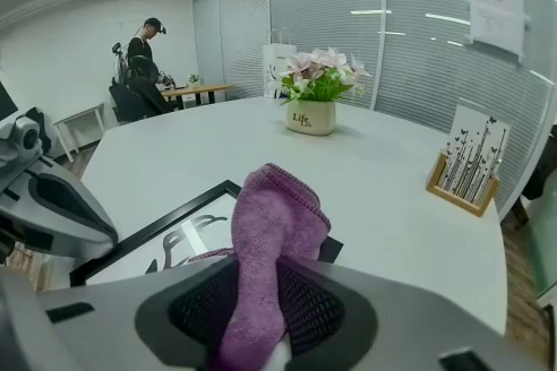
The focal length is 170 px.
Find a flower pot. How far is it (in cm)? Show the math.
Position in the image: (309, 118)
Edges: (285, 118), (334, 118)
Apparent size = 334 - 285 = 49 px
Real size ~ 11.6 cm
Depth = focal length * real size / apparent size = 170 * 11.6 / 49 = 40.2 cm
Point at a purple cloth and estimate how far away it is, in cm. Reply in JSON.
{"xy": [276, 219], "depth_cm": 11.8}
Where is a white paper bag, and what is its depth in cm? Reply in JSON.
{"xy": [276, 53], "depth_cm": 76.9}
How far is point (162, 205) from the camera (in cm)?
19.5
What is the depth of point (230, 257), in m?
0.10
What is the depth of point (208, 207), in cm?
18.4
